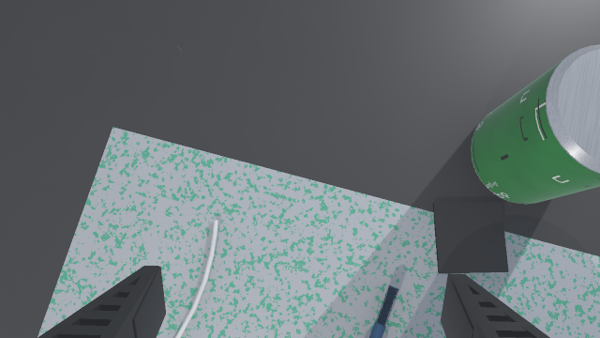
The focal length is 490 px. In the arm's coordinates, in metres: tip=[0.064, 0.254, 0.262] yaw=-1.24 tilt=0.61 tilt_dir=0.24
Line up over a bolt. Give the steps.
Bolt: pixel (383, 314)
Going straight down, the gripper lands at: (286, 281)
Gap right in the image ≈ 0.065 m
Gap up in the image ≈ -0.019 m
Image right, in the arm's axes = (cos(yaw), sin(yaw)) = (cos(-1.24), sin(-1.24)) = (0.325, -0.946)
Image up, in the arm's axes = (-sin(yaw), cos(yaw)) = (0.946, 0.325)
Move = gap right × image right + gap up × image up = 0.065 × (0.325, -0.946) + (-0.019) × (0.946, 0.325) = (0.003, -0.068) m
Goal = tip + move = (0.064, 0.254) + (0.003, -0.068) = (0.067, 0.186) m
Length of the move = √(0.003² + (-0.068)²) = 0.068 m
Lined up before the move (within 0.02 m)? 0.068 ≥ 0.02, so no
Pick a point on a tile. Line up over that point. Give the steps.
Tile: pixel (470, 238)
Going straight down, the gripper lands at: (286, 281)
Gap right in the image ≈ 0.129 m
Gap up in the image ≈ 0.033 m
Image right, in the arm's axes = (cos(yaw), sin(yaw)) = (cos(-1.24), sin(-1.24)) = (0.325, -0.946)
Image up, in the arm's axes = (-sin(yaw), cos(yaw)) = (0.946, 0.325)
Move = gap right × image right + gap up × image up = 0.129 × (0.325, -0.946) + 0.033 × (0.946, 0.325) = (0.073, -0.111) m
Goal = tip + move = (0.064, 0.254) + (0.073, -0.111) = (0.137, 0.143) m
Length of the move = √(0.073² + (-0.111)²) = 0.133 m
Lined up before the move (within 0.02 m)? 0.133 ≥ 0.02, so no
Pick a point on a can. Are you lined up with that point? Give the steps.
Can: pixel (545, 134)
Going straight down, the gripper lands at: (286, 281)
Gap right in the image ≈ 0.135 m
Gap up in the image ≈ 0.082 m
Image right, in the arm's axes = (cos(yaw), sin(yaw)) = (cos(-1.24), sin(-1.24)) = (0.325, -0.946)
Image up, in the arm's axes = (-sin(yaw), cos(yaw)) = (0.946, 0.325)
Move = gap right × image right + gap up × image up = 0.135 × (0.325, -0.946) + 0.082 × (0.946, 0.325) = (0.121, -0.101) m
Goal = tip + move = (0.064, 0.254) + (0.121, -0.101) = (0.185, 0.153) m
Length of the move = √(0.121² + (-0.101)²) = 0.158 m
Lined up (within 0.02 m)? 0.158 ≥ 0.02, so no
